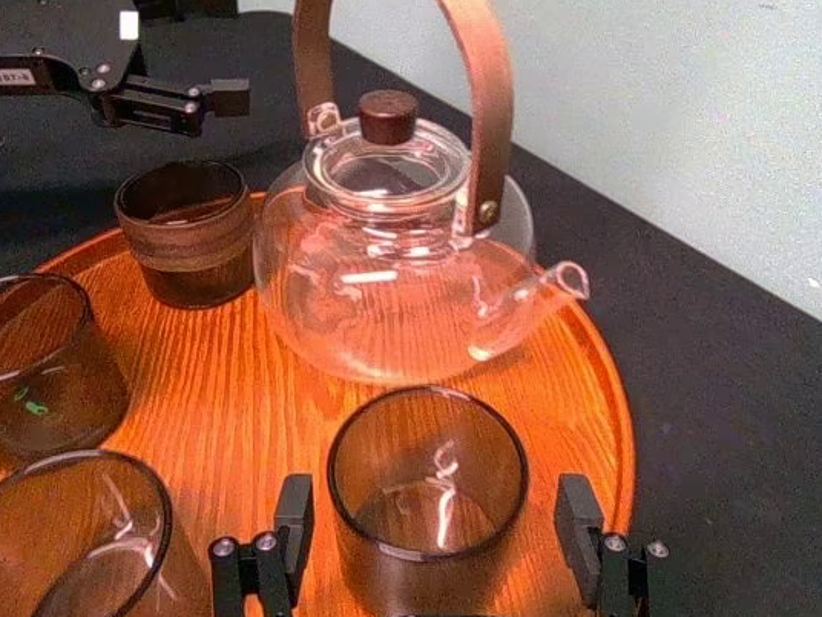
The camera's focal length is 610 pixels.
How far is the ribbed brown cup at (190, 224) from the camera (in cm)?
36.4
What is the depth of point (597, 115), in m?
0.431
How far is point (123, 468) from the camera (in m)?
0.205
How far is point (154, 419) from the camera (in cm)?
28.5
